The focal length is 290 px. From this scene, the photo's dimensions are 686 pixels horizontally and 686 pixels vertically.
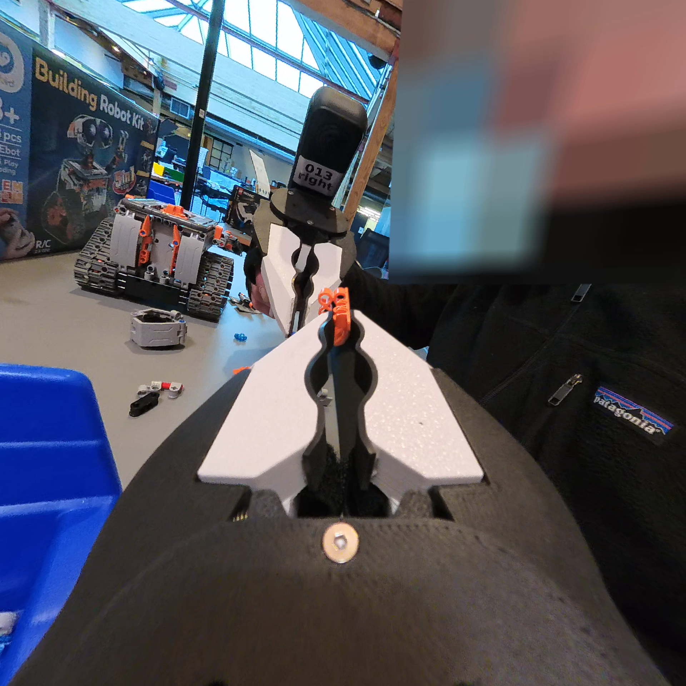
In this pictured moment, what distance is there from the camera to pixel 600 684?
0.118 feet

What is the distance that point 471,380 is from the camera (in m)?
0.283

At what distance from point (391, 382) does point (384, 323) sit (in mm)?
381

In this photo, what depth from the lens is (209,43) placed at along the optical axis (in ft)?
4.116

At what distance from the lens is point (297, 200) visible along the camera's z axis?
26.1cm

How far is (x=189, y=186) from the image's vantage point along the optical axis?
4.838 ft

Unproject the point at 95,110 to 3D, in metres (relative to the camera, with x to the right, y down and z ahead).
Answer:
(-0.319, -0.301, 0.372)

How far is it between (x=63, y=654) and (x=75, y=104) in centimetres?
52.5

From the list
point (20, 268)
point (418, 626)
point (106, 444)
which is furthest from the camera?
point (20, 268)

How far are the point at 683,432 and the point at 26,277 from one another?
1.872ft

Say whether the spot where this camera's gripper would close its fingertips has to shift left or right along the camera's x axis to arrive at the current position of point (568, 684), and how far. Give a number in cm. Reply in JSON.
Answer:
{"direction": "right", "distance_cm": 2.8}

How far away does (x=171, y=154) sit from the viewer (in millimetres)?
4295

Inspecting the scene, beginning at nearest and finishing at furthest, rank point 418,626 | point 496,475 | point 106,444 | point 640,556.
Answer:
point 418,626, point 496,475, point 106,444, point 640,556

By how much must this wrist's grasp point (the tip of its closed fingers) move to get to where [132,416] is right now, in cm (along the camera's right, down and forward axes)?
(-15.1, 6.8, 5.4)

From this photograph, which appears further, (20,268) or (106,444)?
(20,268)

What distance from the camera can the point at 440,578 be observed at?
0.045 metres

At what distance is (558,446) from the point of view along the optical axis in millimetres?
199

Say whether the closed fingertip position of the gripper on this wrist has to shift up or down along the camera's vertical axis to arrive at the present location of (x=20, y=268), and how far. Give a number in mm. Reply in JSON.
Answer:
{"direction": "up", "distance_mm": 69}

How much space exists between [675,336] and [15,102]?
584mm

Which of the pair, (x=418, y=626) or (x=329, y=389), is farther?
(x=329, y=389)

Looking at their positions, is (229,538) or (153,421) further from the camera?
(153,421)

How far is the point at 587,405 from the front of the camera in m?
0.197

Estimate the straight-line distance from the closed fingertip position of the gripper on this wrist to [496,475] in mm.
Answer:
104

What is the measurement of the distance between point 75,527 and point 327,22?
4933 mm

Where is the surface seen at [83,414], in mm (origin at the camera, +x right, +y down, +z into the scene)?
(-84, 23, 93)

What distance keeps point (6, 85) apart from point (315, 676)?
0.482 m

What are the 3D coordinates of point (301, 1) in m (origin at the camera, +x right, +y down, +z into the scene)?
(-0.453, -3.754, 3.161)
